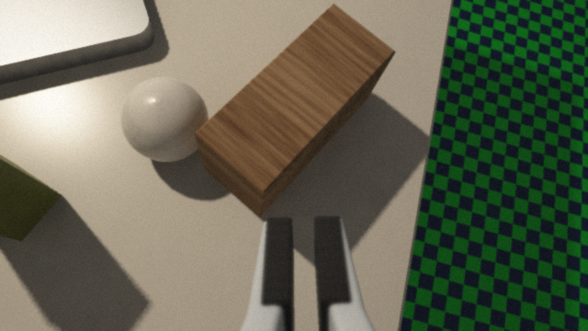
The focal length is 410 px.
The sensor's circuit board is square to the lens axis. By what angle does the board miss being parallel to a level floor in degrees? 20 degrees
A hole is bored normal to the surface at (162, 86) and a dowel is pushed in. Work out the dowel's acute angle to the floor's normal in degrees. 24 degrees
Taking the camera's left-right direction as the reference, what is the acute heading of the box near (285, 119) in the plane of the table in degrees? 49 degrees
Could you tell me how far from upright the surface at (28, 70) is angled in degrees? 0 degrees
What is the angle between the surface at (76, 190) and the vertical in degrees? 90 degrees
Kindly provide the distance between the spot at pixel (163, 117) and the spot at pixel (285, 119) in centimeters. 5 cm
